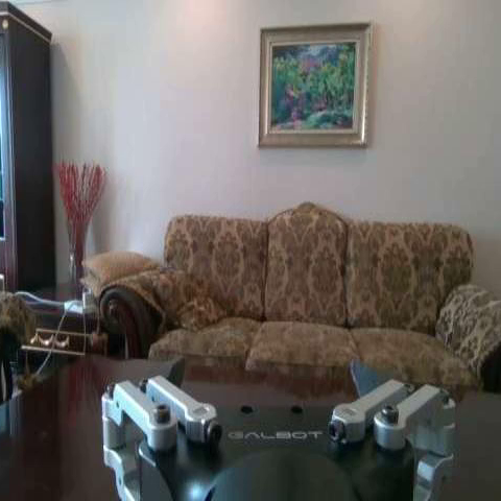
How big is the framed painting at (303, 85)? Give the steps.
True size ≈ 78.2 cm
Edge pixels: (260, 85), (367, 85)
Apparent size = 367 - 260 = 107 px
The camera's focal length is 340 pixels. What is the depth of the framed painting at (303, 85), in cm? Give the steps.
Distance from the camera = focal length * true size / apparent size = 340 * 78.2 / 107 = 248.5 cm
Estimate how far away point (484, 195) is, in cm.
234.6
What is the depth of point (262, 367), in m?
1.669
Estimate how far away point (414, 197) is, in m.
2.433
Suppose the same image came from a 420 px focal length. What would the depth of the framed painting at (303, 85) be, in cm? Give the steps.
Distance from the camera = focal length * true size / apparent size = 420 * 78.2 / 107 = 307.0 cm
